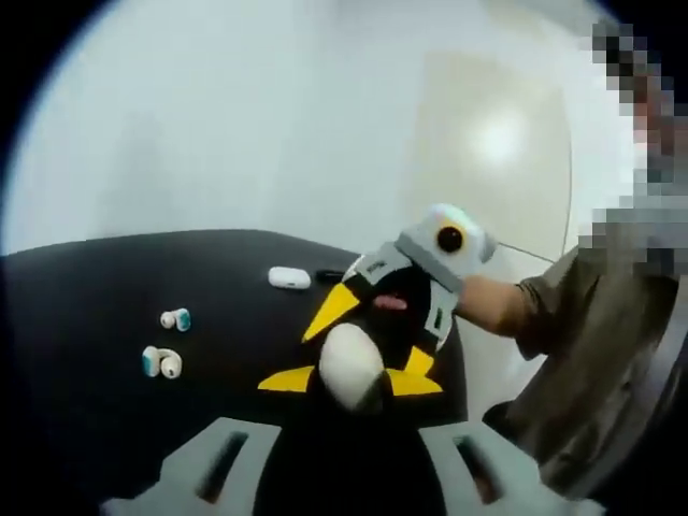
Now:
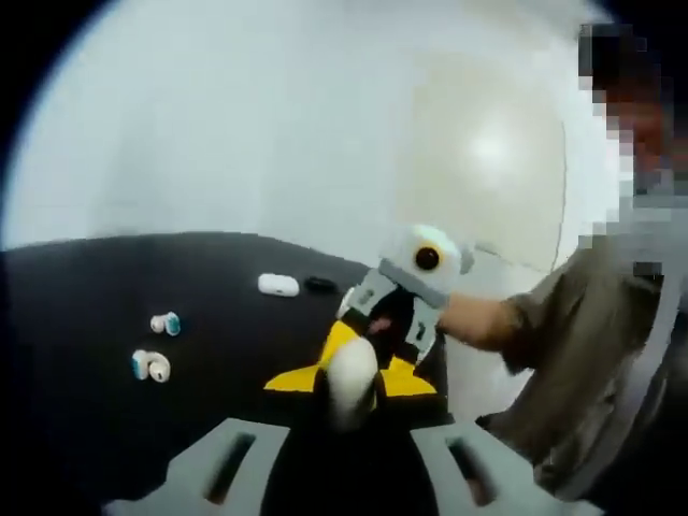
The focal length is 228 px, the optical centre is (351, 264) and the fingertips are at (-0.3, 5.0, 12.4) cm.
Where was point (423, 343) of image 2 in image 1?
[441, 331]
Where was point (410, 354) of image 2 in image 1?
[429, 343]
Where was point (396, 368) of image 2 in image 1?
[414, 361]
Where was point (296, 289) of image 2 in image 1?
[307, 282]
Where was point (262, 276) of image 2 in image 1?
[273, 270]
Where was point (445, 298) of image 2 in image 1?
[462, 282]
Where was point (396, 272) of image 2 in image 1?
[415, 250]
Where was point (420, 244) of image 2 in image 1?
[443, 223]
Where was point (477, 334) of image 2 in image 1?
[493, 318]
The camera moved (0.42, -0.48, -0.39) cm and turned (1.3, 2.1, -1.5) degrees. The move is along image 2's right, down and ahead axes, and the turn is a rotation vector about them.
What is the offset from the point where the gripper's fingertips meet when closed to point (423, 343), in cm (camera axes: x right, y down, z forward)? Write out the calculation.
Match in image 1: (441, 331)
Lens distortion: small
Corrected for the turn = (441, 331) rotated by (-1.3, -2.1, 1.5) degrees = (430, 338)
Parallax in x = 430 - 423 = 7 px, too small to triangulate
Depth ≈ 18.0 cm
Right of the camera ≈ 6.1 cm
Down from the camera ≈ 6.7 cm
From the fingertips = (right, down, depth) - fingertips = (6.1, 6.7, 18.0) - (-0.3, 5.0, 12.4) = (6.4, 1.7, 5.6) cm
Between the fingers? no
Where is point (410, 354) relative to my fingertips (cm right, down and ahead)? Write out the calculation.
Match in image 1: (429, 343)
Lens distortion: small
Corrected for the turn = (429, 343) rotated by (-1.3, -2.1, 1.5) degrees = (418, 350)
Parallax in x = 418 - 410 = 8 px, too small to triangulate
Depth ≈ 17.0 cm
Right of the camera ≈ 4.8 cm
Down from the camera ≈ 7.2 cm
From the fingertips = (right, down, depth) - fingertips = (4.8, 7.2, 17.0) - (-0.3, 5.0, 12.4) = (5.1, 2.2, 4.6) cm
Between the fingers? no
